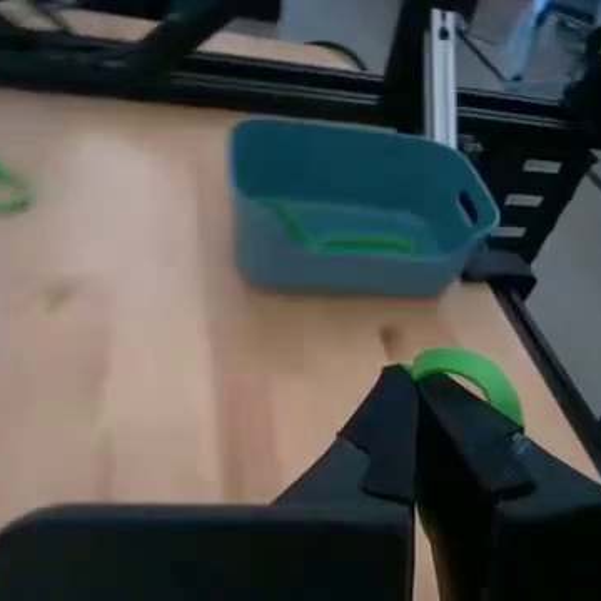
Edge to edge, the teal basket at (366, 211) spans 14.9 cm.
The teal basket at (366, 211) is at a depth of 37.8 cm.
